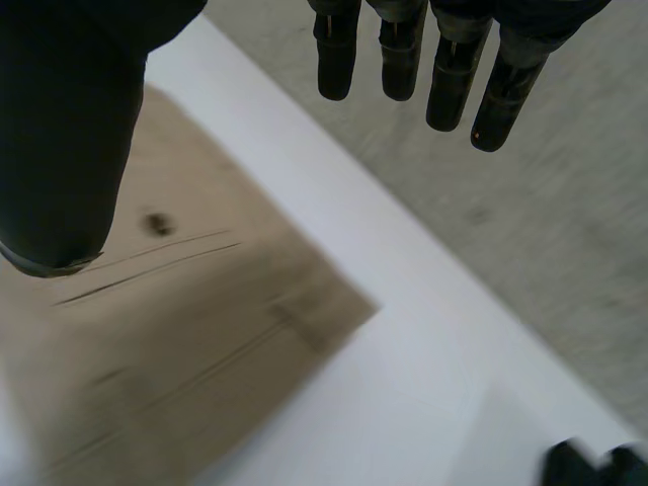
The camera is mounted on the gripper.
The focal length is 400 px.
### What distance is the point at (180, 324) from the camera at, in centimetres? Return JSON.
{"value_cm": 25.4}

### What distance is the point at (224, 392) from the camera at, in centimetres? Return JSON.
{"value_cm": 24.0}

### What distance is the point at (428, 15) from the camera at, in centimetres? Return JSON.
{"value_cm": 55.7}

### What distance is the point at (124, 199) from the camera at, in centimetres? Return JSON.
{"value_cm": 30.0}

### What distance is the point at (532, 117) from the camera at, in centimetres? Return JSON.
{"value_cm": 52.0}

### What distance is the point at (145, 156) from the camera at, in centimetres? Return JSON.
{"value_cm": 34.8}

